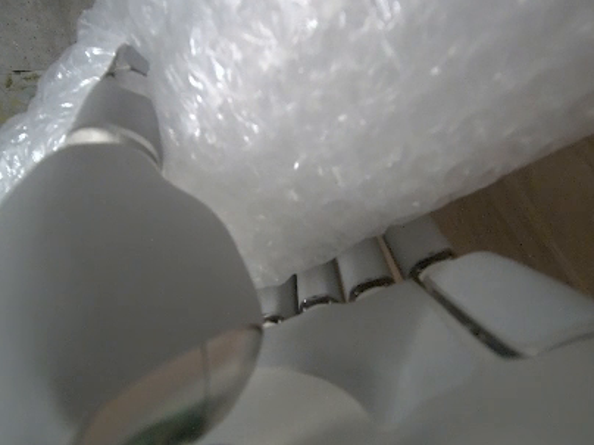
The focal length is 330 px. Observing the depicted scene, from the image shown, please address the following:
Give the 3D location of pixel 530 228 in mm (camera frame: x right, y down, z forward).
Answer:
(141, 3, 209)

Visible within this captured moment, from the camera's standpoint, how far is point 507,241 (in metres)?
0.222

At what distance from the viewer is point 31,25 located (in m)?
0.721

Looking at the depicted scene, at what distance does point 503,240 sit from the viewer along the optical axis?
0.225m

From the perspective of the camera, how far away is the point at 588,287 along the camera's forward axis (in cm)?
17.8

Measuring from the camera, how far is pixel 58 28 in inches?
28.81

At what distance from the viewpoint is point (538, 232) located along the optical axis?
20.4cm

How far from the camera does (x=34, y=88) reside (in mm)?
648

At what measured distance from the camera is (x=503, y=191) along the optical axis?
0.749ft

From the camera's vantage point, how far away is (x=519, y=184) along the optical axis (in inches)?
8.60
